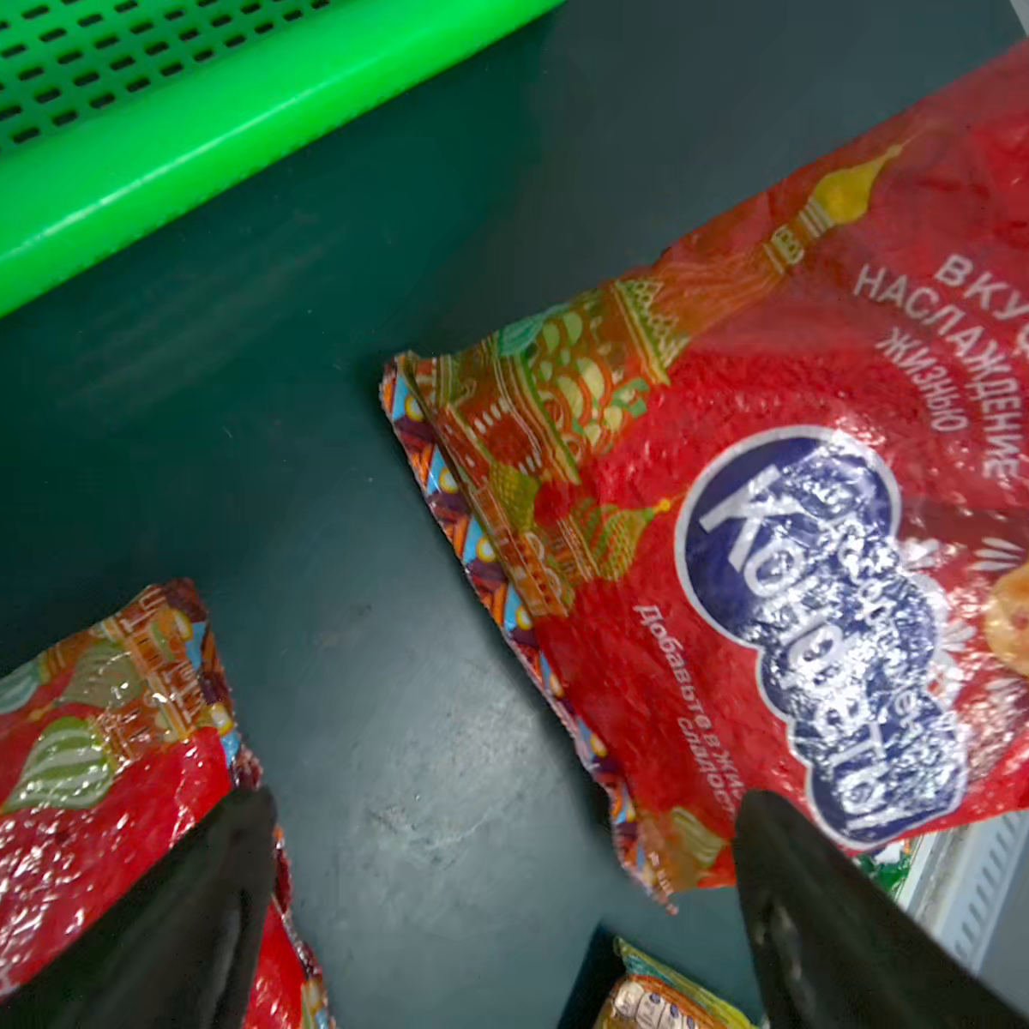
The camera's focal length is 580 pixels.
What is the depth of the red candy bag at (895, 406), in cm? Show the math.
True size ≈ 17.9 cm
Edge pixels: (849, 146), (969, 822)
Apparent size = sqrt((969 - 849)^2 + (822 - 146)^2) = 687 px
Distance from the camera = focal length * true size / apparent size = 580 * 17.9 / 687 = 15.1 cm
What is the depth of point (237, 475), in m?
0.183
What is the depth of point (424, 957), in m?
0.198
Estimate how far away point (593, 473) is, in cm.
16.3
